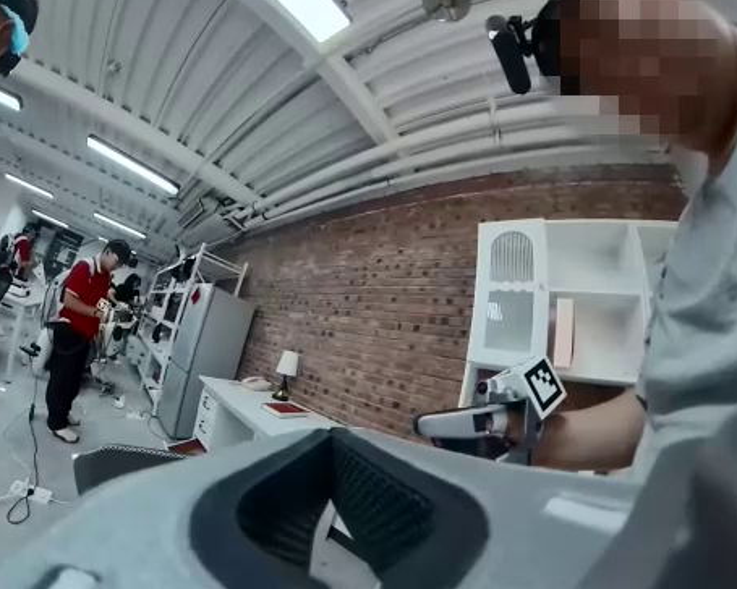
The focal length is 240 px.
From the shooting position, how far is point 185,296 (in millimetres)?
2172

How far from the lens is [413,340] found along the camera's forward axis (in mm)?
1472

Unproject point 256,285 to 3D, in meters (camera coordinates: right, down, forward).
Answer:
(-1.304, -0.119, 2.676)

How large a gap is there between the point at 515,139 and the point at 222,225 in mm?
3630

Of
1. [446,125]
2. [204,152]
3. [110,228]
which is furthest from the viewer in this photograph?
[110,228]

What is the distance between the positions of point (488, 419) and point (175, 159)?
3.309 meters

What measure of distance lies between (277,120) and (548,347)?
8.081ft

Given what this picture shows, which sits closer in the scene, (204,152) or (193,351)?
(193,351)

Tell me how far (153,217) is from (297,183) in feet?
13.614

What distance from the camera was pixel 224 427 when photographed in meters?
1.351

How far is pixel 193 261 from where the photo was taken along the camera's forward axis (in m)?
2.340

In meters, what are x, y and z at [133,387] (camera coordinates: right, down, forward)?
(-3.104, 1.216, 2.233)

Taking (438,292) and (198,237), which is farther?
(198,237)

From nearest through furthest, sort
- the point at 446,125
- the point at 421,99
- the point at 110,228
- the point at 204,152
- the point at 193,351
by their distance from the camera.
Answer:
1. the point at 446,125
2. the point at 421,99
3. the point at 193,351
4. the point at 204,152
5. the point at 110,228

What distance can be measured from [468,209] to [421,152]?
22.67 inches

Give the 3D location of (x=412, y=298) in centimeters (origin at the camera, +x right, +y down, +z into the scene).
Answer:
(28.3, 2.5, 158.2)

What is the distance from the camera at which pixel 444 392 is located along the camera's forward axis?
1263 millimetres

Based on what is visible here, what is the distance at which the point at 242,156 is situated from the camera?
2.264 m

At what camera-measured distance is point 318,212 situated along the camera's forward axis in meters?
2.503

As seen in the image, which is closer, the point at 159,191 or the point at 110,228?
the point at 159,191

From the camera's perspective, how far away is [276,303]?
2.347m

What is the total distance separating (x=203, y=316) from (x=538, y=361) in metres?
2.380

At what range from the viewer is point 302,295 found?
2165mm
